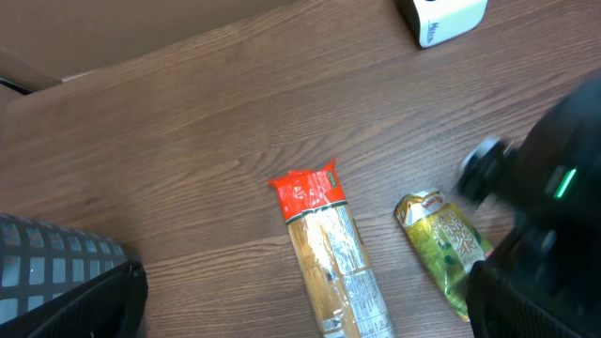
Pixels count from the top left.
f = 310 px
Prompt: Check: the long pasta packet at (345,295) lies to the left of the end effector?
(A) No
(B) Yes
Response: A

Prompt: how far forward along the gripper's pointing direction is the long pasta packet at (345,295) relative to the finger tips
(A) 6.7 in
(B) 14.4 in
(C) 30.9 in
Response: A

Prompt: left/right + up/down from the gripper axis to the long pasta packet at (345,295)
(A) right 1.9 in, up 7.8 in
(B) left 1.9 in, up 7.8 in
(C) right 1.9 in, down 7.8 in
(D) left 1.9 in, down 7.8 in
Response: C

